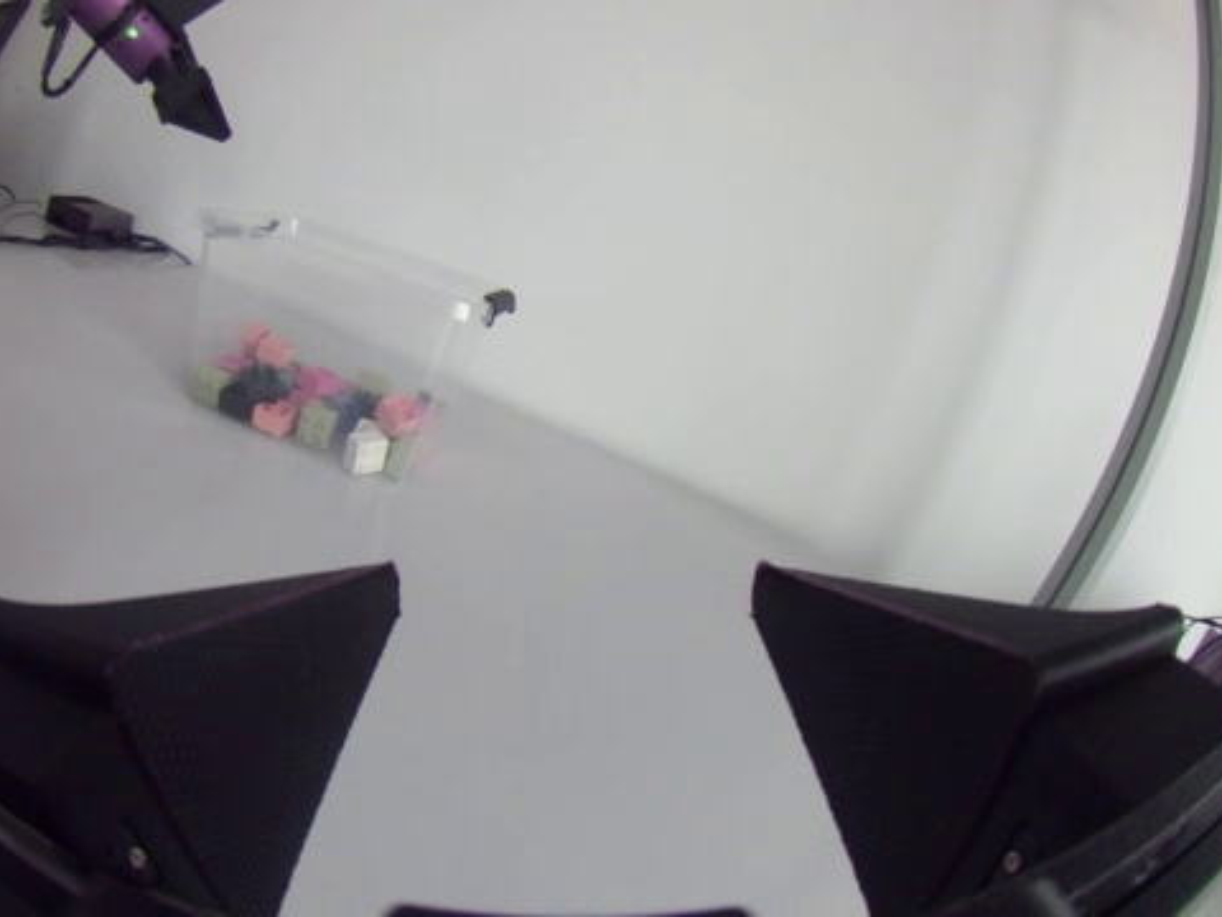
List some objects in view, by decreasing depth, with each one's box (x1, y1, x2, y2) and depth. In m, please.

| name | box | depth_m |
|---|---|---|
| green cube | [384, 436, 418, 479] | 0.482 |
| white cube | [344, 420, 390, 476] | 0.469 |
| green cube | [295, 402, 339, 451] | 0.465 |
| pink cube | [252, 400, 298, 438] | 0.465 |
| pink cube | [374, 395, 425, 438] | 0.460 |
| green cube | [191, 364, 232, 410] | 0.452 |
| pink cube | [295, 367, 349, 400] | 0.449 |
| clear plastic box | [186, 211, 514, 481] | 0.429 |

